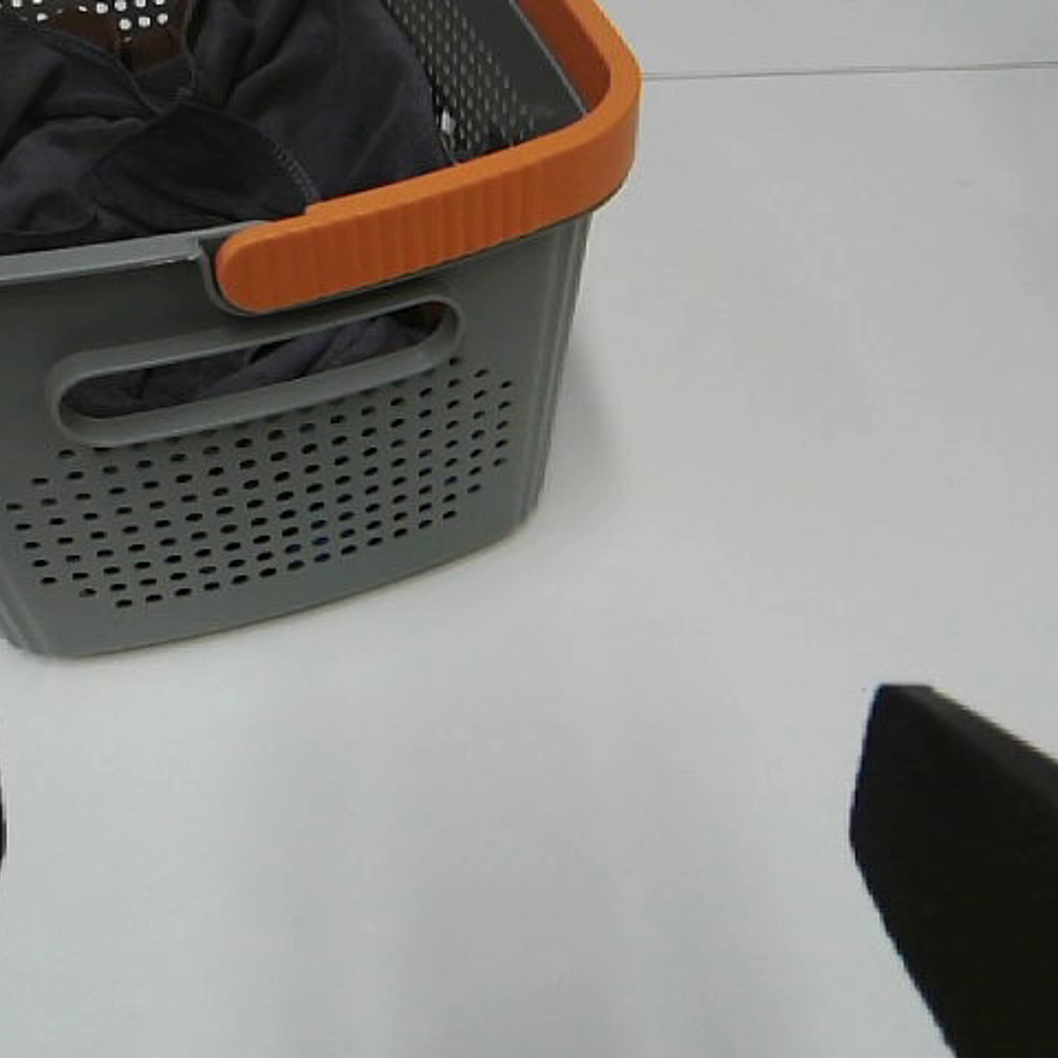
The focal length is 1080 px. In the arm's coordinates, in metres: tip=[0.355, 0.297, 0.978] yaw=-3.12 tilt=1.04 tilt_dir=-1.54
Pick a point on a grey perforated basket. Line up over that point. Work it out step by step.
Grey perforated basket: pixel (281, 472)
Spot straight below the gripper: below the picture
Gap right in the picture ≈ -0.048 m
Gap up in the picture ≈ 0.176 m
Picture right, in the arm's axes = (cos(yaw), sin(yaw)) = (cos(-3.12), sin(-3.12)) = (-1.000, -0.022)
Picture up, in the arm's axes = (-sin(yaw), cos(yaw)) = (0.022, -1.000)
Move = gap right * picture right + gap up * picture up = -0.048 * (-1.000, -0.022) + 0.176 * (0.022, -1.000) = (0.052, -0.175) m
Target = tip + move = (0.355, 0.297) + (0.052, -0.175) = (0.407, 0.122) m
Distance to move = sqrt(0.052^2 + (-0.175)^2) = 0.183 m
Lined up already (within 0.02 m)? 0.183 >= 0.02, so no
